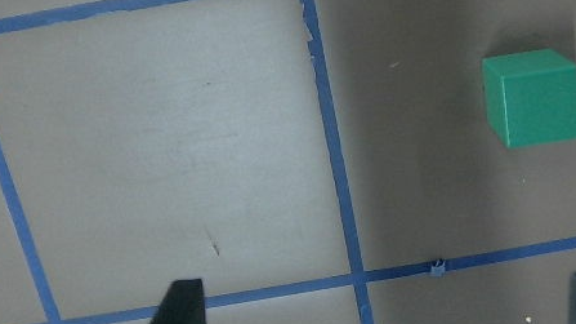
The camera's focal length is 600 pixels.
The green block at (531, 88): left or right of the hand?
Right
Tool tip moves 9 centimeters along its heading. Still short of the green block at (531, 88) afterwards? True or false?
True
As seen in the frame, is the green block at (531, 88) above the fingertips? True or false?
True
